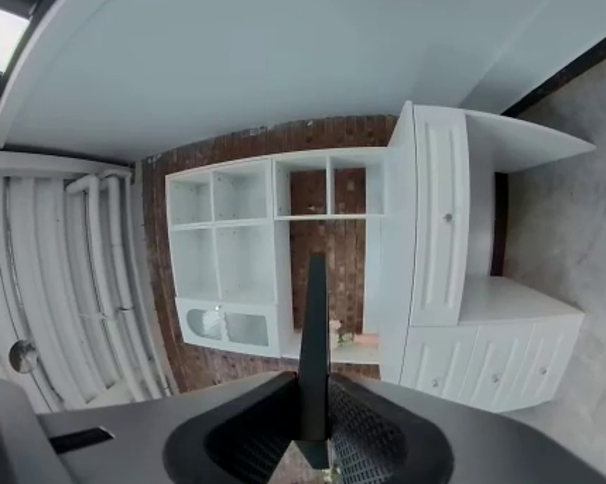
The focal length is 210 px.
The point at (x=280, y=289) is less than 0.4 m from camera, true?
No
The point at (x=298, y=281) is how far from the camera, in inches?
Its depth is about 52.7 in.
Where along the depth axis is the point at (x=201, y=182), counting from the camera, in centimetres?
Depth: 129.4 cm.
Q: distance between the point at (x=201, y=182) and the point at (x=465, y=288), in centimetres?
156.6 cm or so.
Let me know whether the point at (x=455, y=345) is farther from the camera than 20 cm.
Yes
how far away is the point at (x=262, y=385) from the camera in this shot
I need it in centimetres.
8.2 cm.
